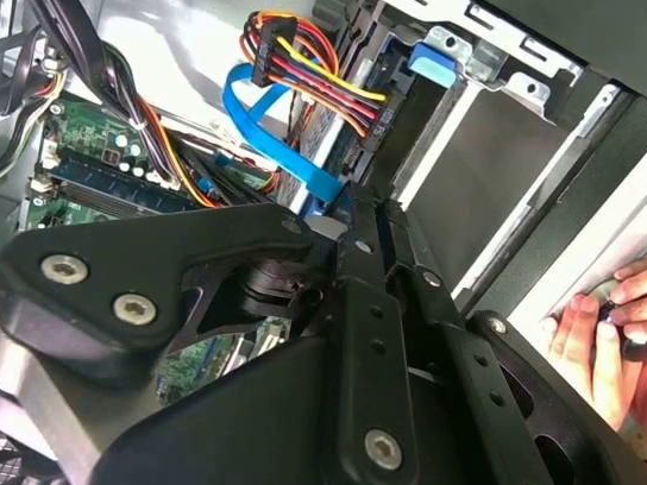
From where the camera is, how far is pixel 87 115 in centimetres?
31.1

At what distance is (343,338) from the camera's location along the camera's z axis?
0.275ft

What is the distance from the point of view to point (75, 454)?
0.214ft

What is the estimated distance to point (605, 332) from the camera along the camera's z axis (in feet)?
1.257

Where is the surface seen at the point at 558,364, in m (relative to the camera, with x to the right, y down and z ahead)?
(0.218, 0.113, 0.428)

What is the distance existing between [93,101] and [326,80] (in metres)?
0.213

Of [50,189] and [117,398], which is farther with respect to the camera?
[50,189]

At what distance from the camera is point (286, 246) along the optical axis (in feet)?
0.358

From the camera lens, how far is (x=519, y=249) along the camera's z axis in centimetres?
18.8

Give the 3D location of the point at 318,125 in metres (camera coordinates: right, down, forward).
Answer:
(-0.002, -0.056, 0.224)

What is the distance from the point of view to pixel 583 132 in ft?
0.554

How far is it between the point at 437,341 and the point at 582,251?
36.6 cm

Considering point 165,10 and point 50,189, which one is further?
point 50,189

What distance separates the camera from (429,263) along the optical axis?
0.139 m

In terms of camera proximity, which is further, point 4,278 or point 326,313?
point 326,313

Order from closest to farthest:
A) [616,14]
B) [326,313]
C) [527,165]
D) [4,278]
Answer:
[4,278]
[326,313]
[616,14]
[527,165]

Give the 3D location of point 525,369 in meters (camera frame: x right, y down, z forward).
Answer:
(0.048, 0.030, 0.110)

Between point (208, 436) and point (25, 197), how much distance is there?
0.354 metres

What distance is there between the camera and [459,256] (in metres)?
0.251

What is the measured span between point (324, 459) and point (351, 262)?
2.11 inches

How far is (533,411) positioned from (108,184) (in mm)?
292

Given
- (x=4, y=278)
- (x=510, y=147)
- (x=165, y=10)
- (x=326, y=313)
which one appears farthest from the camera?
(x=165, y=10)

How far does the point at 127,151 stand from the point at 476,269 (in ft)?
0.799
